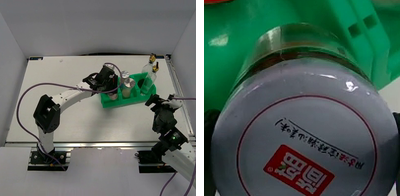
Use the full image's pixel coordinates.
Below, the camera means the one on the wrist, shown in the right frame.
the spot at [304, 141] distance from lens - 117 millimetres.
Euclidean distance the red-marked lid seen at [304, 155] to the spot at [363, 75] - 32 millimetres.
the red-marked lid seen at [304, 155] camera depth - 118 millimetres.
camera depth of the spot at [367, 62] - 214 millimetres.
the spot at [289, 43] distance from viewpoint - 137 millimetres.
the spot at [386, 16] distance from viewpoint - 275 millimetres.
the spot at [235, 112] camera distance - 114 millimetres.
